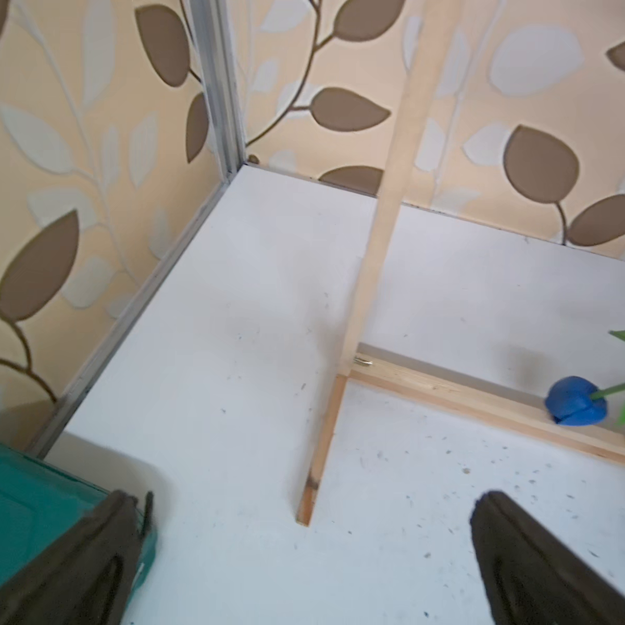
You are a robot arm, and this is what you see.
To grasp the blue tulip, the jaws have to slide right.
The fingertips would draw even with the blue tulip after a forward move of 15.9 centimetres.
